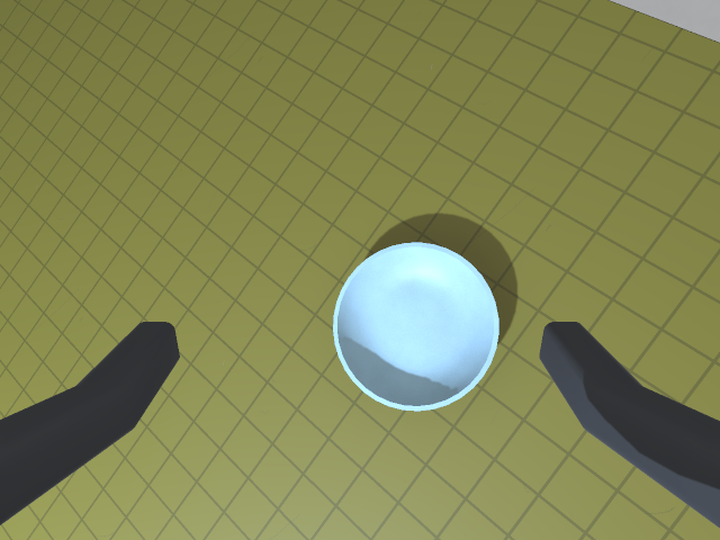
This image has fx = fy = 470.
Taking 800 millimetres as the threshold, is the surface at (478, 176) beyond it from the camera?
no
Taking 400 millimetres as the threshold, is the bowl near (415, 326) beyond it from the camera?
no
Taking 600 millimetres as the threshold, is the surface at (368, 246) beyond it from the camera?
no
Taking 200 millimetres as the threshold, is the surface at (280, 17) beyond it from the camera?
yes
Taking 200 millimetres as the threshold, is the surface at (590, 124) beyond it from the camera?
yes
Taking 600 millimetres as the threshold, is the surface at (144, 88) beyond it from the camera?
no
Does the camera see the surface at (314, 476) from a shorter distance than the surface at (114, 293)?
yes
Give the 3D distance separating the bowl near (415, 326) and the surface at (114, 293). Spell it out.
two hundred sixty-five millimetres
